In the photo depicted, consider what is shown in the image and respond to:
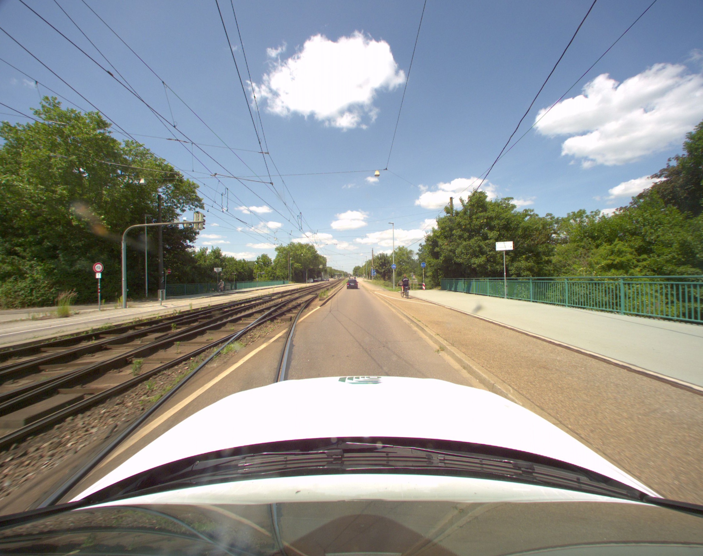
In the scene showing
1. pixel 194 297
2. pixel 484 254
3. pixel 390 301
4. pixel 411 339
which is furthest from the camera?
pixel 194 297

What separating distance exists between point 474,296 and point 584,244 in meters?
12.7

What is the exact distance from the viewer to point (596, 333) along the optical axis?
6622 millimetres

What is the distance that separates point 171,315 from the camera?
37.6 feet

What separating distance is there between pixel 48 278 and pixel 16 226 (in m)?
8.93

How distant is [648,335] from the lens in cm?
622

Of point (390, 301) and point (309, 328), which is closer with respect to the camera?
point (309, 328)

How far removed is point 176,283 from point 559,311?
123 ft

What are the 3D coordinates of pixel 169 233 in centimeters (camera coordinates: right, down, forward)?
(-2292, -520, 3231)

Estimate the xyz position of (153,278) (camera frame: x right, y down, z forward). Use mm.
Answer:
(-23100, 240, 29968)

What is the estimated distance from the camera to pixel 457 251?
21203 mm

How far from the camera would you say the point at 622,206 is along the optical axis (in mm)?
24249

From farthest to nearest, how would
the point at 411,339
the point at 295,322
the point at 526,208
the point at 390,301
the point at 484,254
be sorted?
the point at 484,254 → the point at 526,208 → the point at 390,301 → the point at 295,322 → the point at 411,339

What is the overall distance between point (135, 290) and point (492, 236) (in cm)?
3821

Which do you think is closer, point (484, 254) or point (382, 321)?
point (382, 321)

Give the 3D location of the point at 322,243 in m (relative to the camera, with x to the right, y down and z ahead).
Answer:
(-3.97, -3.86, 30.91)

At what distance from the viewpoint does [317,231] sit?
99.7ft

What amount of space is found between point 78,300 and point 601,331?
1439 inches

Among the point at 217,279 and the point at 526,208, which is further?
the point at 217,279

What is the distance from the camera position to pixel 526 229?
21793mm

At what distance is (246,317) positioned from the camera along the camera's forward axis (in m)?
11.2

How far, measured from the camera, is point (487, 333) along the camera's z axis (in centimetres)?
677

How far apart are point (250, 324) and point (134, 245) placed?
30.7 m
